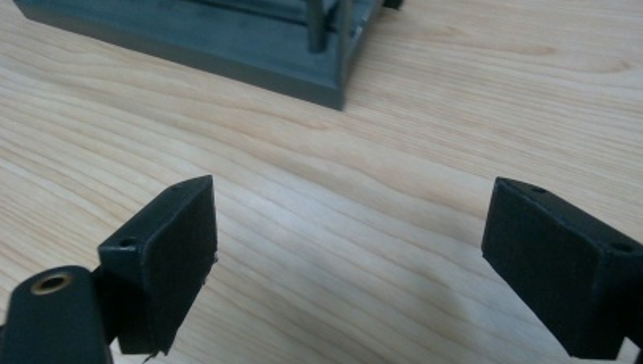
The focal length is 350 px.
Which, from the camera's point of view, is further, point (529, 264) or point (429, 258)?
point (429, 258)

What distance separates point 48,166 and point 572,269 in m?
0.195

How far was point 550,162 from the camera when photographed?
0.464 feet

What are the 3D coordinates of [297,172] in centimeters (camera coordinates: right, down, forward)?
(-1.0, -0.4, 14.5)

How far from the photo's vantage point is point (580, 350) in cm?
6.7

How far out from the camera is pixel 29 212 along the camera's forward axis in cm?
14.0

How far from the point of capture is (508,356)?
104 mm

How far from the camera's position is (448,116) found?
0.158m

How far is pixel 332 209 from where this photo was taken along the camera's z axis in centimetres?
13.4

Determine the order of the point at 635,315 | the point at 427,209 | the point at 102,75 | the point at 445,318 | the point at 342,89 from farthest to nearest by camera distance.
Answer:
the point at 102,75
the point at 342,89
the point at 427,209
the point at 445,318
the point at 635,315

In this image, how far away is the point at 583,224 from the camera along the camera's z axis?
0.224ft

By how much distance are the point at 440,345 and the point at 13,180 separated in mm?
186

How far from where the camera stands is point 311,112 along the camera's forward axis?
0.164 metres

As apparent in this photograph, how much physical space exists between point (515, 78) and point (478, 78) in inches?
0.69

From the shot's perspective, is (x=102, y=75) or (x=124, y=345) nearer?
(x=124, y=345)

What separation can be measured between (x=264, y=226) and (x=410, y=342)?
0.210 feet

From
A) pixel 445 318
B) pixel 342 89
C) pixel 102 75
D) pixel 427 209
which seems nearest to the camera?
pixel 445 318

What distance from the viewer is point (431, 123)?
156mm

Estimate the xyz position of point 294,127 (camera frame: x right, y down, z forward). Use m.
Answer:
(-0.012, -0.025, 0.159)

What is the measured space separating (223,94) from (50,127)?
8.7cm

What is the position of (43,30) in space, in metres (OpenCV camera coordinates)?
(-0.178, -0.097, 0.216)

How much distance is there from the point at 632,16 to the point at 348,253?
0.692 ft

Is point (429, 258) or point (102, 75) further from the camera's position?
point (102, 75)
